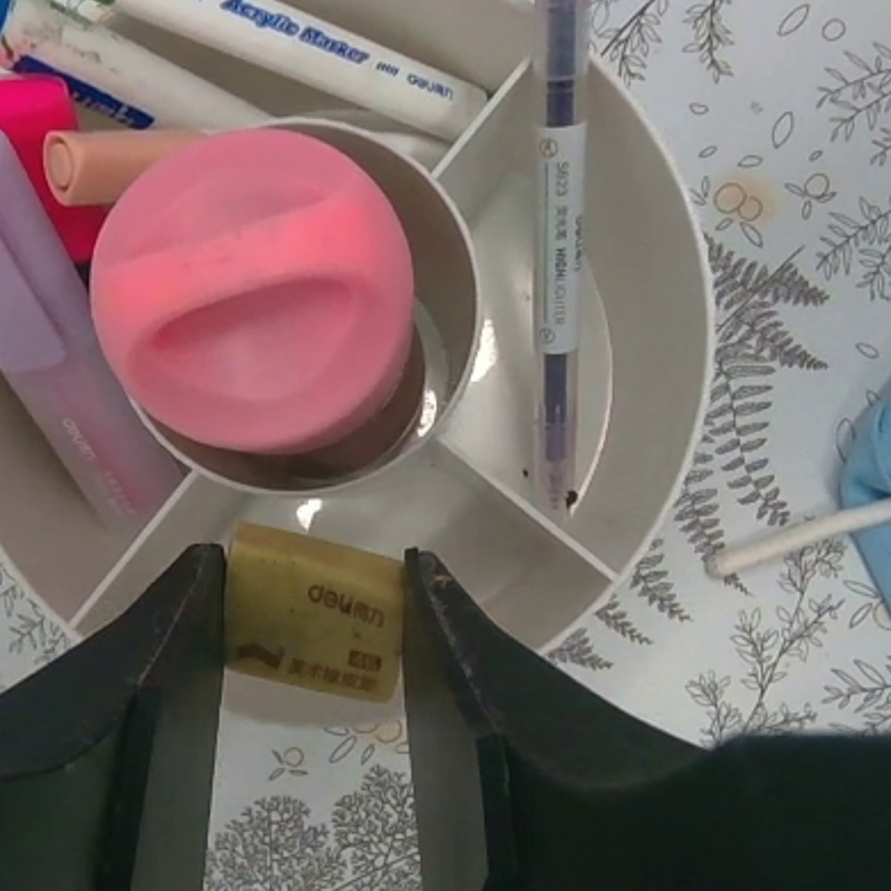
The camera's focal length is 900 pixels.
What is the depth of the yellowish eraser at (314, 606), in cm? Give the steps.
Actual size ≈ 2.4 cm
Endpoints: (297, 687), (328, 542)
Apparent size = √((328 − 297)² + (687 − 542)²) = 148 px
Depth = focal length × actual size ÷ apparent size = 900 × 2.4 ÷ 148 = 14.6 cm
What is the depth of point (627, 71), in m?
0.258
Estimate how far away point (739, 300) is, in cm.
25.3
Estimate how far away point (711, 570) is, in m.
0.252
